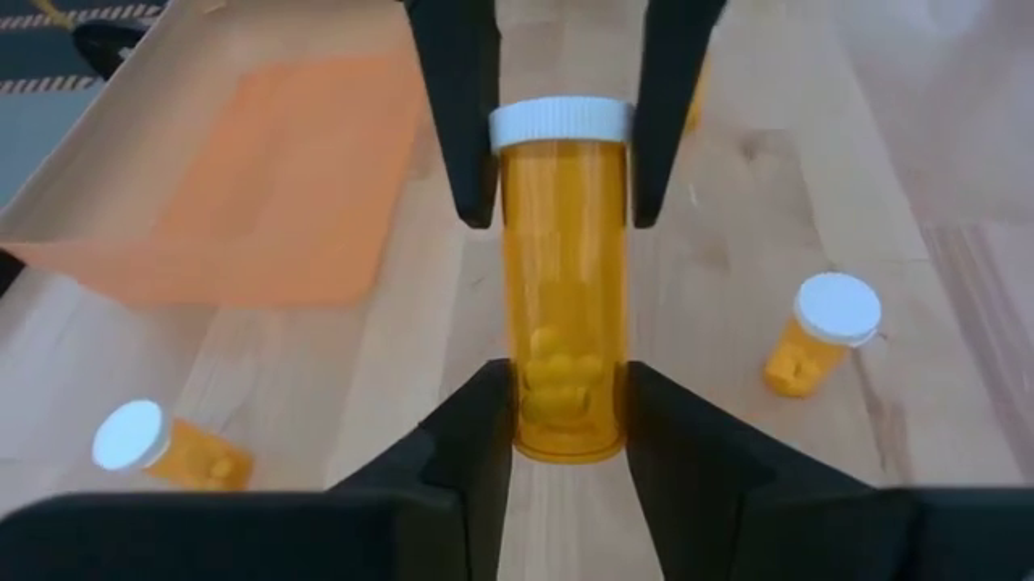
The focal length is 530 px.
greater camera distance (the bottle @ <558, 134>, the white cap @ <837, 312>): the white cap
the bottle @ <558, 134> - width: 21 mm
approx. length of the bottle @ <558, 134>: 62 mm
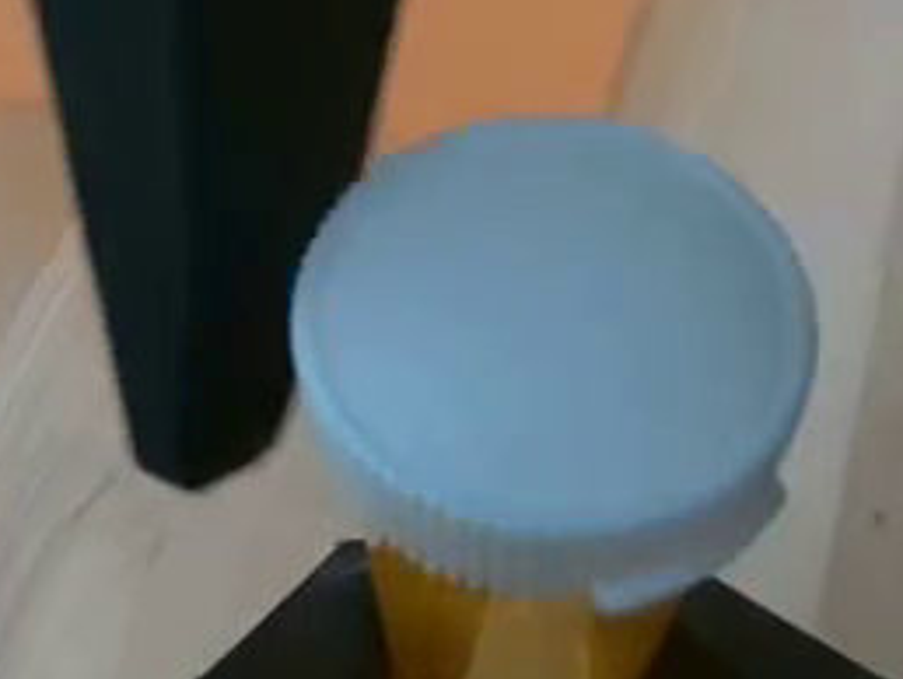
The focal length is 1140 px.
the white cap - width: 25 mm
